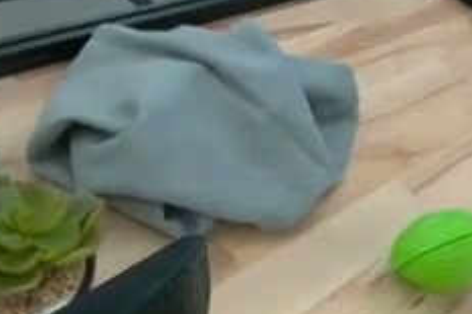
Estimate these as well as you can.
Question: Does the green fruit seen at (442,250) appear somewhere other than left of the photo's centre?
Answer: yes

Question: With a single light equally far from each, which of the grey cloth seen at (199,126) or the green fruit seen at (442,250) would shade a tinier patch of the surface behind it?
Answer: the green fruit

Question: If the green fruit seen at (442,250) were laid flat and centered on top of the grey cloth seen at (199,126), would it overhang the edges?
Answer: no

